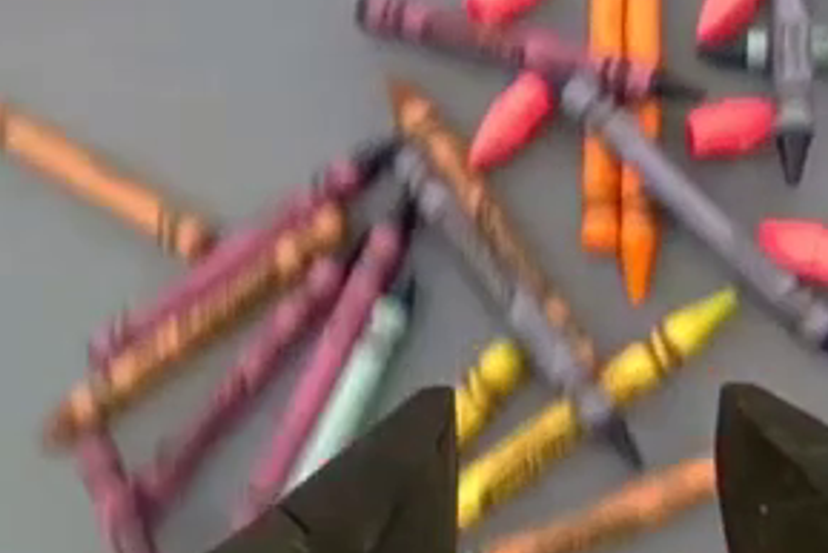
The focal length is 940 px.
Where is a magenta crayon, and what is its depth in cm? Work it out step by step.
Pixel: (396, 15)
Opposite edges: (356, 5), (699, 96)
Span in pixels = √((699 − 356)² + (96 − 5)²) = 355 px
Physical span ≈ 9.0 cm
Depth = focal length × physical span / span in pixels = 940 × 9.0 / 355 = 23.8 cm
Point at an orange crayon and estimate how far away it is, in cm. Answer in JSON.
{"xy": [637, 233], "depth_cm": 21.1}
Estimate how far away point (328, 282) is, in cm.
22.0
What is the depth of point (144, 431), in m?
0.224
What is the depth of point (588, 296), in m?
0.216
